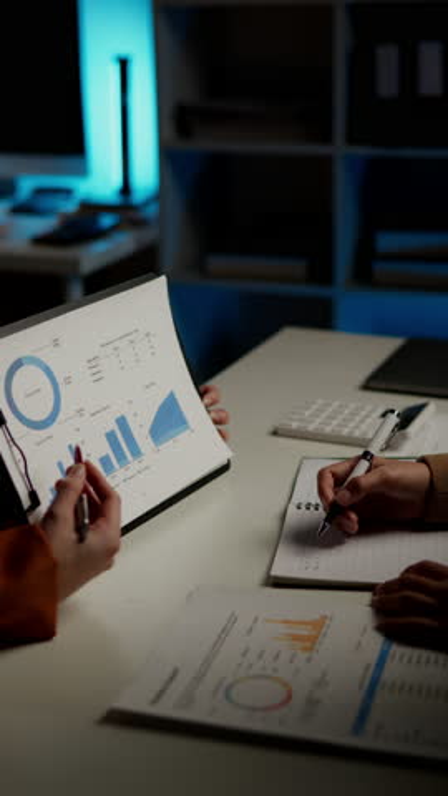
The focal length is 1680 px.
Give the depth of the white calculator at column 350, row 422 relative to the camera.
1.74 m

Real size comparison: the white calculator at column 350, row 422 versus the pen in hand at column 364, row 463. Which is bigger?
the white calculator

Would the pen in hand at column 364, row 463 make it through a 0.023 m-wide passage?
yes

